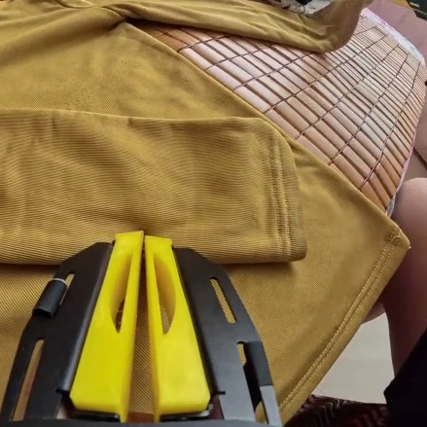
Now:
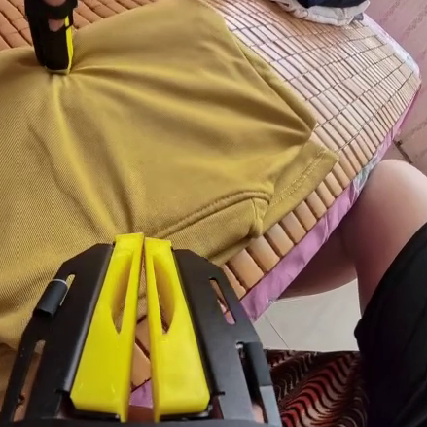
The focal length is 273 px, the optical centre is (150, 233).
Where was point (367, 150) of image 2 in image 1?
[393, 173]
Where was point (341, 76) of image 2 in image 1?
[352, 80]
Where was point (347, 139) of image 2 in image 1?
[373, 165]
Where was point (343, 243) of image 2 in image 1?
hidden
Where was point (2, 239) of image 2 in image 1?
out of view
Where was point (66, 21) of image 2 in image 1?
moved
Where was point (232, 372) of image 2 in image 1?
on the gripper
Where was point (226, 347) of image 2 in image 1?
on the gripper
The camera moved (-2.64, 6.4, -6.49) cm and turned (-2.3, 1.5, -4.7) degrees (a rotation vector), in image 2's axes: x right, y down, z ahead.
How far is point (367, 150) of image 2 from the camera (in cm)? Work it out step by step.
In image 1: (393, 173)
Lens distortion: too large to triangulate
Estimated depth: about 31.8 cm
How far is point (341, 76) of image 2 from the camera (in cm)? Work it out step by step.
In image 1: (352, 80)
Lens distortion: too large to triangulate
Estimated depth: about 37.1 cm
